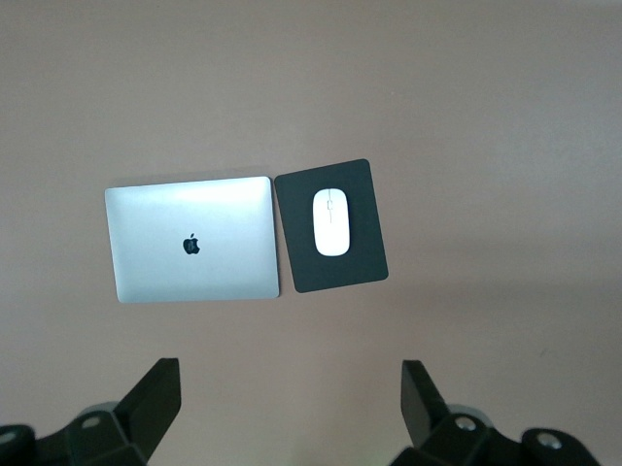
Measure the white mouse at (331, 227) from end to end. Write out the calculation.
Actual span ≈ 11.1 cm
Edge pixels: (329, 188), (333, 255)
Span in pixels = sqrt((333 - 329)^2 + (255 - 188)^2) = 67 px
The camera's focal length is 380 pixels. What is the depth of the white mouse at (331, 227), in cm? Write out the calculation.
Distance = focal length * actual span / span in pixels = 380 * 11.1 / 67 = 63.0 cm
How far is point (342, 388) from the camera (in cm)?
67.7
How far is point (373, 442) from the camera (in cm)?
68.3
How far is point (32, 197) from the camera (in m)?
0.694
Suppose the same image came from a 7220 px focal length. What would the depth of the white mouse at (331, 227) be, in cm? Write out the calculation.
Distance = focal length * actual span / span in pixels = 7220 * 11.1 / 67 = 1196.1 cm
